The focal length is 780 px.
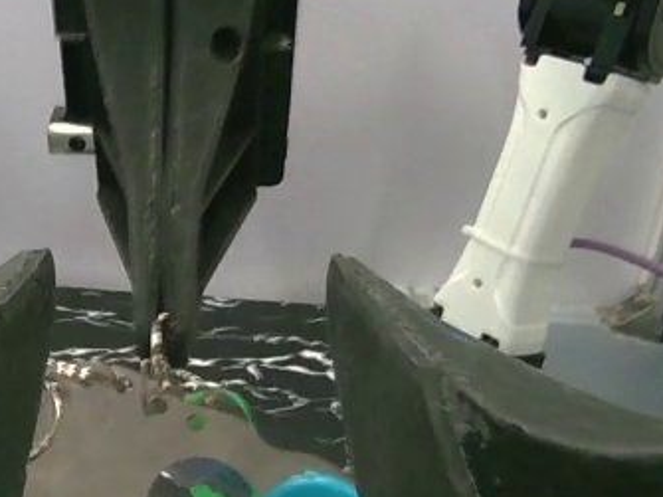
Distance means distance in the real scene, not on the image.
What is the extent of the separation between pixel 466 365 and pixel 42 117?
0.764 meters

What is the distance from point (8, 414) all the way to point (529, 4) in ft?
1.499

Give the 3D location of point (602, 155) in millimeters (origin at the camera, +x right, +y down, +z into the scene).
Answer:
(166, -59, 512)

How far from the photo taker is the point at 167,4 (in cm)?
19.3

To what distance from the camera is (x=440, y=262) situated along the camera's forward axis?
0.890 m

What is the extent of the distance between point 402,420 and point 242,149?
0.139 meters

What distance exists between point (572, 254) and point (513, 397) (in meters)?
0.844

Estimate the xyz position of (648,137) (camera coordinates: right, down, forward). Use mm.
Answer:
(310, -112, 823)

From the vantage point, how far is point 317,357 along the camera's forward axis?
2.550 ft

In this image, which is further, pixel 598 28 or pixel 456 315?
pixel 456 315

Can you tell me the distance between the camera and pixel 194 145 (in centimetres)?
19.1

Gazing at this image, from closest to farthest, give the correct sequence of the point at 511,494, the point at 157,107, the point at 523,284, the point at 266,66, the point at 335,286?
the point at 511,494 < the point at 335,286 < the point at 157,107 < the point at 266,66 < the point at 523,284

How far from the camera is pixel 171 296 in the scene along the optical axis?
185 mm

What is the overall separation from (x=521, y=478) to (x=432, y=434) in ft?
0.073

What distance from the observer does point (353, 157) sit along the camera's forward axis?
2.689ft

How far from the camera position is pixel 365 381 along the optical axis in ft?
0.390

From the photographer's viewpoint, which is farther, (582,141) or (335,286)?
(582,141)

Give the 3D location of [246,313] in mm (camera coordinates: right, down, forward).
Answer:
(-91, 68, 828)

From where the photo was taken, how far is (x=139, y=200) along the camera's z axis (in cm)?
18.7

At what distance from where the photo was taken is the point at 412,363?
96mm

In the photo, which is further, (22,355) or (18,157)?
(18,157)

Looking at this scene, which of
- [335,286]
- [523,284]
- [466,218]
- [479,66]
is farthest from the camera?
[466,218]
